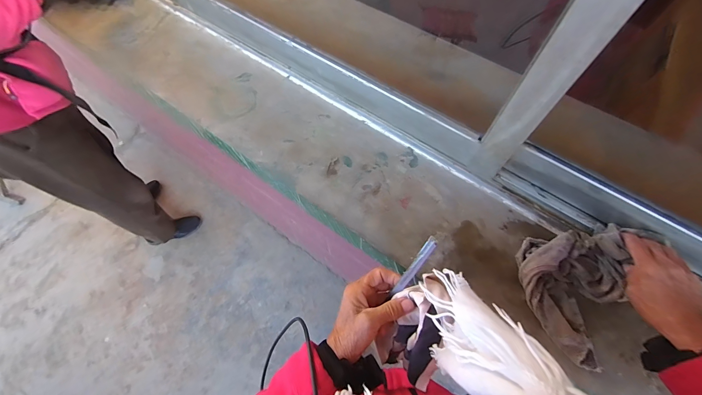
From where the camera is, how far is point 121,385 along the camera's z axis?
1.182 metres

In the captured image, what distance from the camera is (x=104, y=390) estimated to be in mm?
1173

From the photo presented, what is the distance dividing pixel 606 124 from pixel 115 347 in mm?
1752

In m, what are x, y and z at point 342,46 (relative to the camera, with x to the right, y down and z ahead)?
(-0.019, -0.345, 0.702)

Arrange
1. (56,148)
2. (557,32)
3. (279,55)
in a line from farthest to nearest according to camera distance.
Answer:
(56,148), (279,55), (557,32)

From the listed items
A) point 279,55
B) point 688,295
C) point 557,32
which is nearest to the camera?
point 557,32

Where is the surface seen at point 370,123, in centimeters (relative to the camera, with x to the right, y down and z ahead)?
(3.9, -14.5, 60.0)

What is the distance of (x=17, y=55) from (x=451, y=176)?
39.31 inches

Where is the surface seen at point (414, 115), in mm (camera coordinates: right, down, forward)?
(106, -137, 514)

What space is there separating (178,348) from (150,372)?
12.1 centimetres

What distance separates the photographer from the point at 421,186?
55.3 cm

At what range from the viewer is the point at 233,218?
1.534 metres

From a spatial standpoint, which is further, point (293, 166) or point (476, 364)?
point (293, 166)

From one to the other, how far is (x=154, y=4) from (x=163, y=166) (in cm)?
107.5

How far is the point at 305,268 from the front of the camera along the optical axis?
4.607 ft

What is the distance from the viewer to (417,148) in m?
0.569

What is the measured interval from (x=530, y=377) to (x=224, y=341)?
54.77 inches

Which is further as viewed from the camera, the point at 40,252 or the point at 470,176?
the point at 40,252

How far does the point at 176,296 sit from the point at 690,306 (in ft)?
5.113

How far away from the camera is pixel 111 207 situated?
1057mm

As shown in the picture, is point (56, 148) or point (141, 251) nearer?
point (56, 148)

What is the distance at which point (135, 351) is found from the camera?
4.088ft

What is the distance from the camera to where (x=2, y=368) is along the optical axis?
1.178m
